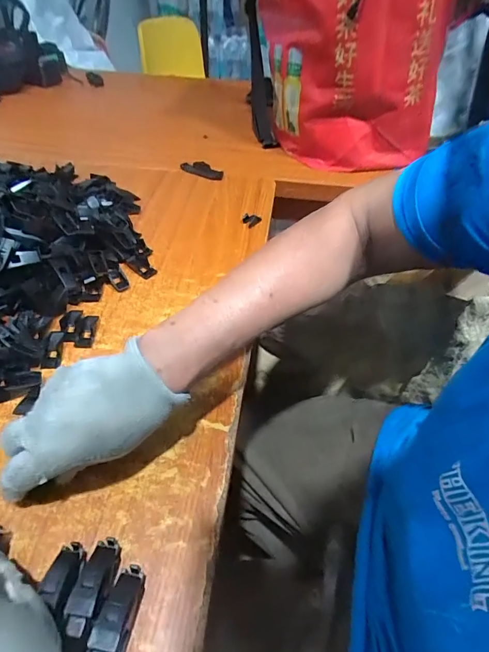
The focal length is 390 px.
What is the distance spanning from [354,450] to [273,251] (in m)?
0.246

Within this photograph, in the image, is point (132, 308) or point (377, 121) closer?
point (132, 308)

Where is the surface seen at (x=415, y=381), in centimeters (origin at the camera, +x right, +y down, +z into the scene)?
(23.0, 7.5, 52.9)

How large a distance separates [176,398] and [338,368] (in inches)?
12.27

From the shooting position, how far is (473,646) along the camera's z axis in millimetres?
210

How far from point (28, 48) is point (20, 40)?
0.039 metres

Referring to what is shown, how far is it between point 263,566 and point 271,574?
1.3cm

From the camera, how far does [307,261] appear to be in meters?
0.327

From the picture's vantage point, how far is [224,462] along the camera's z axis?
328 mm

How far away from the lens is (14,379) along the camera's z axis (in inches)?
14.32

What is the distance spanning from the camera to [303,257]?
326 mm

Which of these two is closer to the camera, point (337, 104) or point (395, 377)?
point (395, 377)

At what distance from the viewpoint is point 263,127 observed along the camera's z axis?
2.945 feet

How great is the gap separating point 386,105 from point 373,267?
40.8 centimetres

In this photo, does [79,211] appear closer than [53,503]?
No

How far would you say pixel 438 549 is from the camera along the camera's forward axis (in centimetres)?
25.8

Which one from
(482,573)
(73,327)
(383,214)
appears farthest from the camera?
(73,327)

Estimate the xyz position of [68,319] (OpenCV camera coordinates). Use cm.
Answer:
(-18.9, -0.7, 42.3)

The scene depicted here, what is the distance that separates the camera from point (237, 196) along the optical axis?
0.624 metres

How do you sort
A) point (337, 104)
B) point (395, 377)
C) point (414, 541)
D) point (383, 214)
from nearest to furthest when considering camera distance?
point (414, 541) → point (383, 214) → point (395, 377) → point (337, 104)

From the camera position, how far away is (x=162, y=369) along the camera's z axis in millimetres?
289

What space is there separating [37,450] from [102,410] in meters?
0.046

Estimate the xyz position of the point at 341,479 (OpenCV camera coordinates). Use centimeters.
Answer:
(10.7, 16.9, 43.2)
